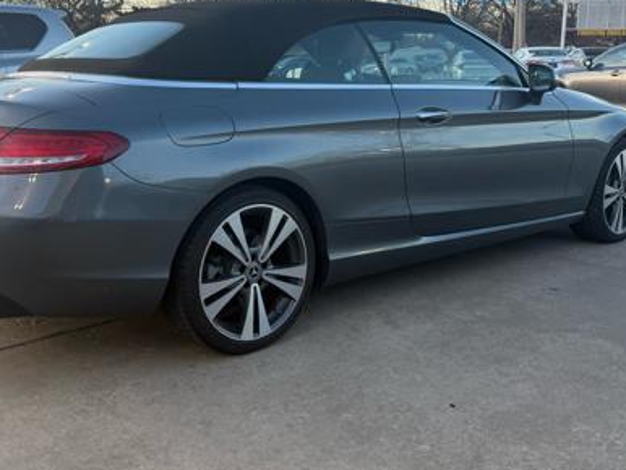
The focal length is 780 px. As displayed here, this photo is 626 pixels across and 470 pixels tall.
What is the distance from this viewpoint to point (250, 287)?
131 inches

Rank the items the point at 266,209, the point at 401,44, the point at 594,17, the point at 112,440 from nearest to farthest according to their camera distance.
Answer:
the point at 112,440 → the point at 266,209 → the point at 401,44 → the point at 594,17

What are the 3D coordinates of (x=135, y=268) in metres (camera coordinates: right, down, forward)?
(-0.68, 0.13, 2.95)

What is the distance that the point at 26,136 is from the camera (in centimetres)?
278

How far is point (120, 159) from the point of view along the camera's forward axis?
283 centimetres

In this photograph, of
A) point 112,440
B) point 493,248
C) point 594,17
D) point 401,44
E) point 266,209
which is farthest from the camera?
point 594,17

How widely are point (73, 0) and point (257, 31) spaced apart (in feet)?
190

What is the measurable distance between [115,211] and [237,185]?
1.86 ft

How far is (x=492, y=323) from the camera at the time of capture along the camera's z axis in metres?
3.87

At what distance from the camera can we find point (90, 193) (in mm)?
2783

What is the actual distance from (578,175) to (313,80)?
221 centimetres

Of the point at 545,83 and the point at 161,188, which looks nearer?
the point at 161,188

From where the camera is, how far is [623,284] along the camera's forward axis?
456 centimetres

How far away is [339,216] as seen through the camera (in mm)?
3618

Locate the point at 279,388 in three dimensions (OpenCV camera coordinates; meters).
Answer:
(-0.13, 0.60, 3.10)

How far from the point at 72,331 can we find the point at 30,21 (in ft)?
20.9

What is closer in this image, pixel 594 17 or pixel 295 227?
pixel 295 227

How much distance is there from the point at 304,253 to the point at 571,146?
225 cm

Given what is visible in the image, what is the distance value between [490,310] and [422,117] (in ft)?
3.42

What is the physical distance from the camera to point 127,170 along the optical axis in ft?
9.34

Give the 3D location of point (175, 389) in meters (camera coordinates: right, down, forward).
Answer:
(-0.54, 0.61, 3.05)

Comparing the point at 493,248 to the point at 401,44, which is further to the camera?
the point at 493,248

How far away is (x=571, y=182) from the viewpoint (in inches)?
196
